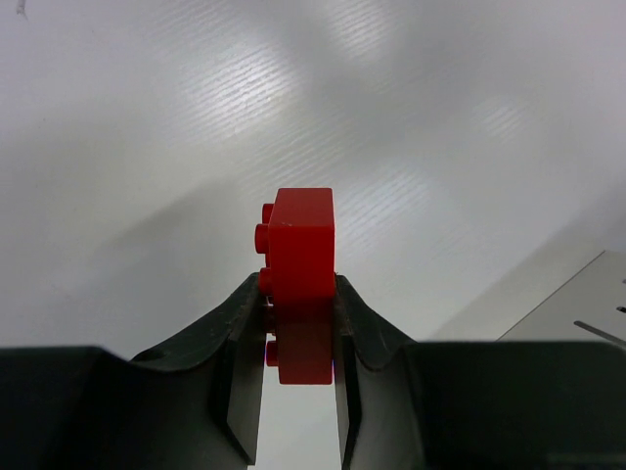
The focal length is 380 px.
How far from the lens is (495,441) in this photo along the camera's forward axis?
0.029 metres

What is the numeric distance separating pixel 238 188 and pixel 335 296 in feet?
0.428

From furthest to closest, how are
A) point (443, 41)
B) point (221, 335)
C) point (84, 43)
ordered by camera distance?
point (443, 41) > point (84, 43) > point (221, 335)

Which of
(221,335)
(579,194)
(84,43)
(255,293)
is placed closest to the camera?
(221,335)

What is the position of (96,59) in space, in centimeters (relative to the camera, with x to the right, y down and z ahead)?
(-10.9, -8.7, 18.8)

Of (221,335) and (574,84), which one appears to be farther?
(574,84)

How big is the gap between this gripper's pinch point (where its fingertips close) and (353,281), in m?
0.130

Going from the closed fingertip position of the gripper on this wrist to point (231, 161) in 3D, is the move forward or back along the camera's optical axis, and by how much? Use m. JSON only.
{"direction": "forward", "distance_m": 0.074}

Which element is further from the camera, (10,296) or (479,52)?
(479,52)

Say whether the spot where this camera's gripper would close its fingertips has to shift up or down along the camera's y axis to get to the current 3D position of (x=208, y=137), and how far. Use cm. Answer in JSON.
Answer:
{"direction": "up", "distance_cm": 7.4}

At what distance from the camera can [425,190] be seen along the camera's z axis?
278 mm

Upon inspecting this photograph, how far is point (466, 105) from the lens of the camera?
0.273 m

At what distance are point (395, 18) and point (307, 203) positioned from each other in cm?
17.5

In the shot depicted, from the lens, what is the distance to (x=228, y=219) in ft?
0.757

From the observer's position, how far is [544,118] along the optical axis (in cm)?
30.3

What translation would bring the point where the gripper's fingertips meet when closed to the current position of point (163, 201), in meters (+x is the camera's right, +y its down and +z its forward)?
(-0.079, -0.038, 0.066)

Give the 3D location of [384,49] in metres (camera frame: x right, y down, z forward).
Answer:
(0.043, -0.117, 0.241)

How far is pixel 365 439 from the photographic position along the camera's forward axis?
6.4 cm

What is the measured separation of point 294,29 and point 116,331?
203 millimetres

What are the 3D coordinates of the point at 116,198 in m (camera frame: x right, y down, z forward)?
(-0.108, -0.020, 0.206)

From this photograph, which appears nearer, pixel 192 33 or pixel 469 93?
pixel 192 33

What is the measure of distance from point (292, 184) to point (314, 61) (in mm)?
74

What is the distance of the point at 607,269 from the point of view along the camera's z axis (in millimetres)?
354

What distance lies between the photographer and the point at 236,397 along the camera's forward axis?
8.4 cm

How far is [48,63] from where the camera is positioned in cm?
18.1

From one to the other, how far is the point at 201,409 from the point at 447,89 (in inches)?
10.41

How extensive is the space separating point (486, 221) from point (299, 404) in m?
0.204
